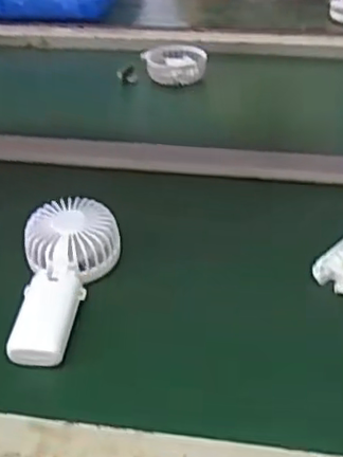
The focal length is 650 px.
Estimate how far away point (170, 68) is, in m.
0.98
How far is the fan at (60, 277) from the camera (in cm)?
57.8
